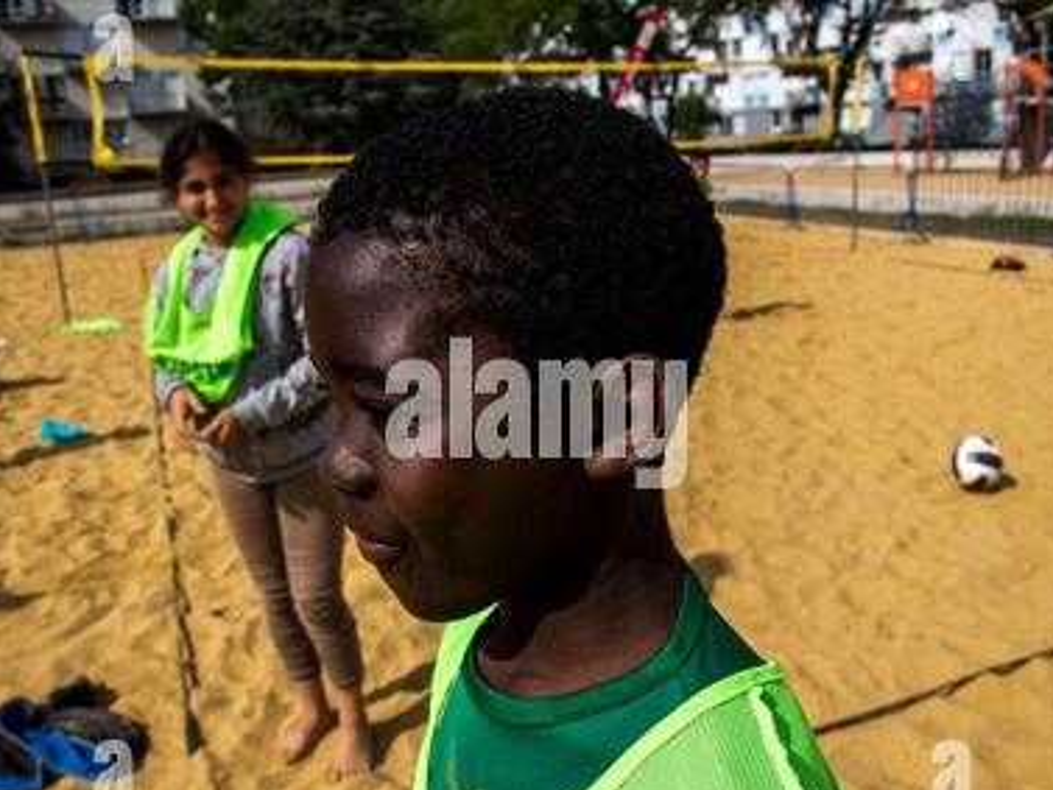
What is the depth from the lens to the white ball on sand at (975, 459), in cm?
542.2
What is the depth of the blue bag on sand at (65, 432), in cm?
705.9
